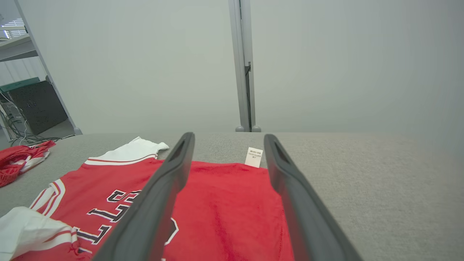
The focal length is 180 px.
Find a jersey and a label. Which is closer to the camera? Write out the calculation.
Jersey: at (229, 224), depth ≈ 21.1 cm
Label: at (255, 153), depth ≈ 30.8 cm
Depths: 21.1 < 30.8
Closer to the camera: jersey
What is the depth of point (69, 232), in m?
0.213
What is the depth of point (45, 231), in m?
0.202
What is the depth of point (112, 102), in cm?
88.5
